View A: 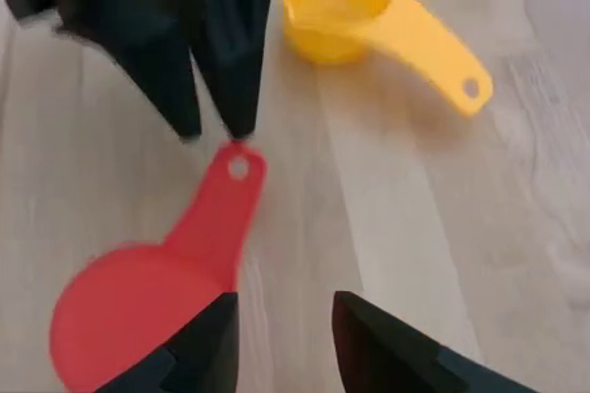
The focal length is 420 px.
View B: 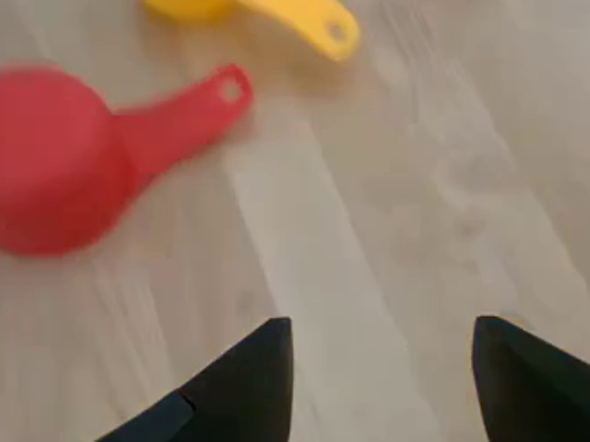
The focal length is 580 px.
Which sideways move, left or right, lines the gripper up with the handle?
left
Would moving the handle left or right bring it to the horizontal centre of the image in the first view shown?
left
